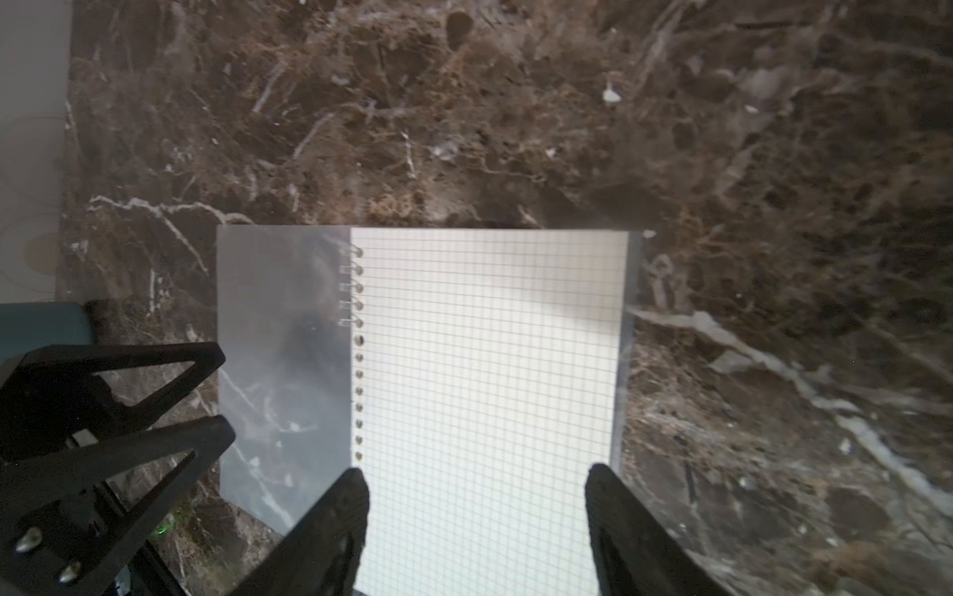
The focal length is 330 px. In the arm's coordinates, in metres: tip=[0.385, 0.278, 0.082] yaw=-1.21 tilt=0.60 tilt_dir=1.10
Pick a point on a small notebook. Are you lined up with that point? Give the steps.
Small notebook: pixel (484, 330)
Spot straight below the gripper: (539, 403)
Error right in the picture ≈ -0.028 m
Error up in the picture ≈ 0.032 m
Picture right, in the arm's axes = (cos(yaw), sin(yaw)) = (cos(-1.21), sin(-1.21)) = (0.353, -0.936)
Picture up, in the arm's axes = (-sin(yaw), cos(yaw)) = (0.936, 0.353)
Move = error right * picture right + error up * picture up = -0.028 * (0.353, -0.936) + 0.032 * (0.936, 0.353) = (0.020, 0.038) m
Target = tip + move = (0.385, 0.278) + (0.020, 0.038) = (0.405, 0.316) m
Distance to move = sqrt(0.020^2 + 0.038^2) = 0.043 m
Lined up (within 0.02 m)? 0.043 >= 0.02, so no
